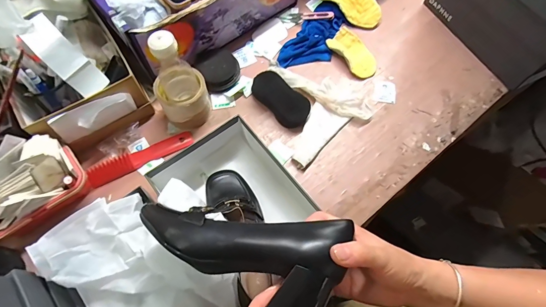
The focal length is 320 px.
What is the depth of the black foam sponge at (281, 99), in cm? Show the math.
Edge pixels: (257, 75), (305, 123)
Physical size across the view ~ 13.3 cm
Apparent size = sqrt((305 - 257)**2 + (123 - 75)**2) = 68 px
Depth = focal length * physical size / apparent size = 320 * 13.3 / 68 = 62.6 cm
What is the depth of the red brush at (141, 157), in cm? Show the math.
Edge pixels: (88, 179), (191, 133)
Physical size across the view ~ 20.8 cm
Apparent size = sqrt((191 - 88)**2 + (179 - 133)**2) = 113 px
Depth = focal length * physical size / apparent size = 320 * 20.8 / 113 = 58.9 cm
